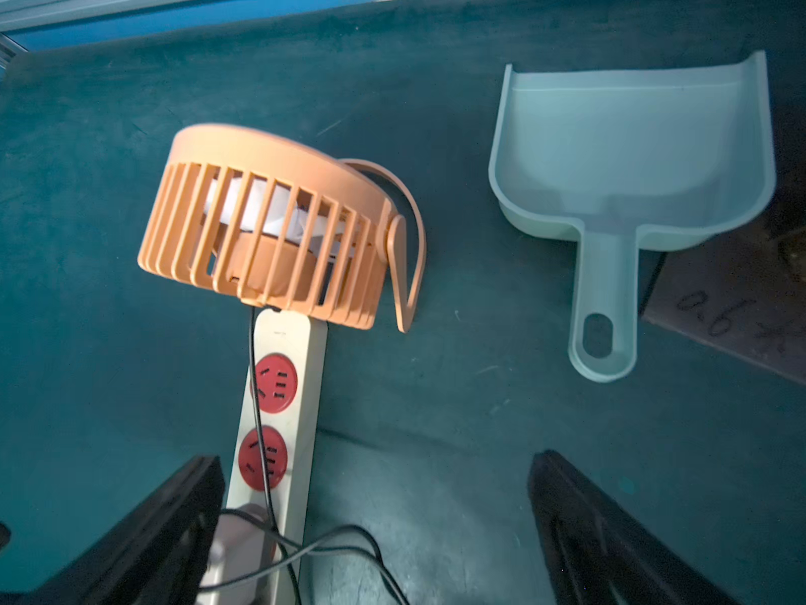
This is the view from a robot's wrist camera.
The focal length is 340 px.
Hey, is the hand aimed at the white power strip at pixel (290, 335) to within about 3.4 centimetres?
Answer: No.
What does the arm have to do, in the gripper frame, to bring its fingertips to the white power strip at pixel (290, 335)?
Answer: Left by 5.7 centimetres / down by 4.3 centimetres / forward by 14.0 centimetres.
